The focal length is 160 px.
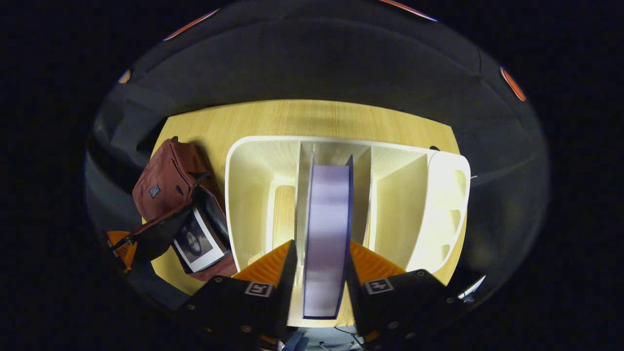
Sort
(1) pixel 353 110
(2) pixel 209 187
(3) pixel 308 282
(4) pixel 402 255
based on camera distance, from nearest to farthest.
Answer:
(3) pixel 308 282 → (4) pixel 402 255 → (2) pixel 209 187 → (1) pixel 353 110

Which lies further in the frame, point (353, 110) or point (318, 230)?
point (353, 110)

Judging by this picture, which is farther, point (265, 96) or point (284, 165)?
point (265, 96)

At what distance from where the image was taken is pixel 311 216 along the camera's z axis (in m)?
0.136

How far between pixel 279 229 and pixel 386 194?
231mm

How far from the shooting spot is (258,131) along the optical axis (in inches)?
13.66

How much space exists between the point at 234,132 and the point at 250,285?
1.278 ft

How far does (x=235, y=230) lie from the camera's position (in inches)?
6.85

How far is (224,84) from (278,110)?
0.162 m

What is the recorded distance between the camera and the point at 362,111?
1.165 feet

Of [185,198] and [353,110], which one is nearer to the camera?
[185,198]

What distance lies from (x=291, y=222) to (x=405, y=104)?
41.6cm

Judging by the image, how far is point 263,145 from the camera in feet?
0.517

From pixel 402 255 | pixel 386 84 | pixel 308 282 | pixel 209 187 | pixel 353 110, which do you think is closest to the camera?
pixel 308 282

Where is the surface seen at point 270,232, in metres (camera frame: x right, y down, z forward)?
(-0.088, 0.127, 0.304)

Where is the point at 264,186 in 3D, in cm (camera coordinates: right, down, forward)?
(-9.0, 1.4, 28.3)

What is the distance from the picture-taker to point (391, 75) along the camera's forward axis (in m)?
0.187

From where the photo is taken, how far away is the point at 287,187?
31.8 cm

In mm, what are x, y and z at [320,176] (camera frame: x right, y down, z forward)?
(8, -4, 146)

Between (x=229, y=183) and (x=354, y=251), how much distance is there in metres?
0.151

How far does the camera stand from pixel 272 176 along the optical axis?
0.292 meters

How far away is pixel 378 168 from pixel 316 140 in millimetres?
138

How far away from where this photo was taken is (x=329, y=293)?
0.109m
